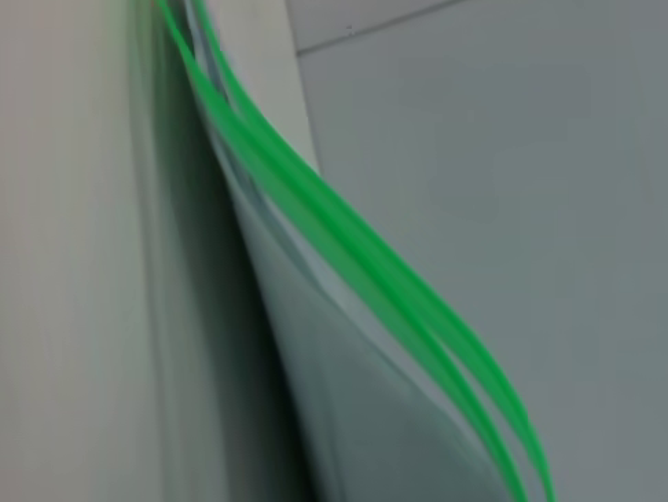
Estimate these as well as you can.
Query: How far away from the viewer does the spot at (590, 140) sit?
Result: 49.4 cm
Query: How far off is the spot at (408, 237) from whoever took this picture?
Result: 49.4 cm
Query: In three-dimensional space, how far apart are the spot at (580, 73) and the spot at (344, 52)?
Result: 15.4 cm
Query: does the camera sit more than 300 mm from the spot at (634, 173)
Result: yes
